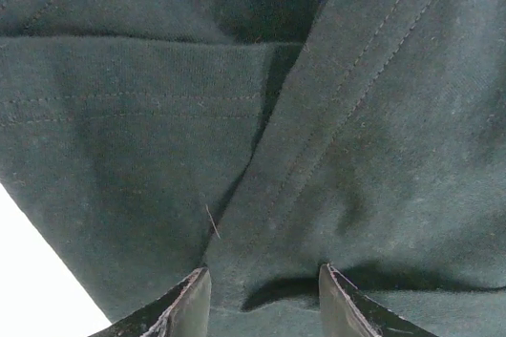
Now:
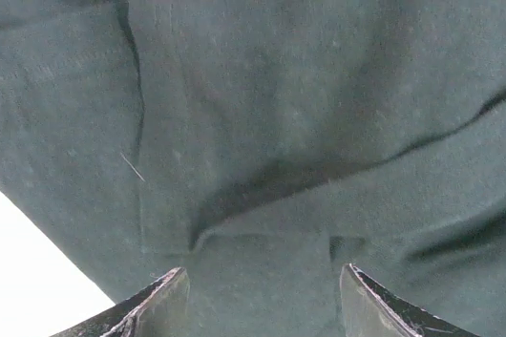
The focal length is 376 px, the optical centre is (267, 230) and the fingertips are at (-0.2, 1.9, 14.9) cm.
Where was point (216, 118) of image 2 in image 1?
[339, 207]
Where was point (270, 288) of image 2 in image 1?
out of view
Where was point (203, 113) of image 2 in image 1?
[325, 194]
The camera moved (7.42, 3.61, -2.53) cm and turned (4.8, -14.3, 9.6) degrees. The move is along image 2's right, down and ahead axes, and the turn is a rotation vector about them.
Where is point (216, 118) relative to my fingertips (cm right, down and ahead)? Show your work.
In image 1: (339, 207)
Lens distortion: small
Without the rotation = (339, 207) rotated by (-4.8, 14.3, -9.6) degrees = (440, 217)
Parallax in x = 440 - 216 = 224 px
Pixels from centre = 440 - 267 = 173 px
Depth = (focal length · move right - pixels from centre · move ahead) / parallax = (376 · 7.42 - 173 · (-2.53)) / 224 = (2789.92 - (-437.69)) / 224 = 3227.61 / 224 = 14.4 cm
Right of the camera = (x - centre x) · depth / focal length = (216 - 267) · 14.4 / 376 = -2.0 cm
Down from the camera = (y - centre y) · depth / focal length = (118 - 230) · 14.4 / 376 = -4.3 cm
From the fingertips = (right, down, depth) - fingertips = (-2.0, -4.3, 14.4) - (-0.2, 1.9, 14.9) = (-1.8, -6.2, -0.5) cm
Between the fingers? no
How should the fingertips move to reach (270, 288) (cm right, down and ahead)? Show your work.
In image 1: out of view, so can't triangulate
Estimated depth ≈ 20.1 cm
Right of the camera = (x - centre x) · depth / focal length = (270 - 267) · 20.1 / 376 = 0.2 cm
Down from the camera = (y - centre y) · depth / focal length = (288 - 230) · 20.1 / 376 = 3.1 cm
From the fingertips = (right, down, depth) - fingertips = (0.2, 3.1, 20.1) - (-0.2, 1.9, 14.9) = (0.4, 1.2, 5.2) cm
Between the fingers? no
